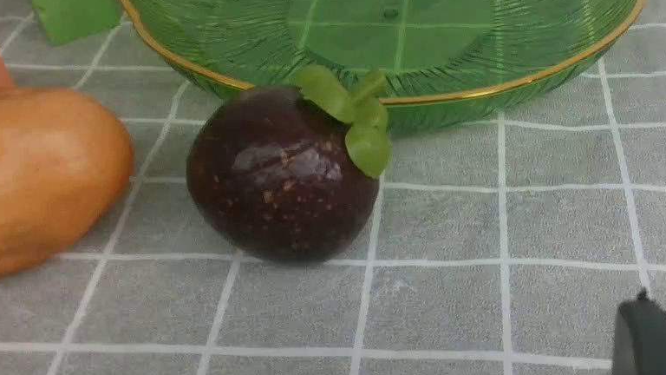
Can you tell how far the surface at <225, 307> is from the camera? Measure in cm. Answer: 28.2
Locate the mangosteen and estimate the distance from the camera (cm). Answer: <281, 177>, 25.2 centimeters
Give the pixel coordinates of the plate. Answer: <388, 7>
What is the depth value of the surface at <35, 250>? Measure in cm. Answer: 28.5
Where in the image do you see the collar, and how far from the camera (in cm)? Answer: not found
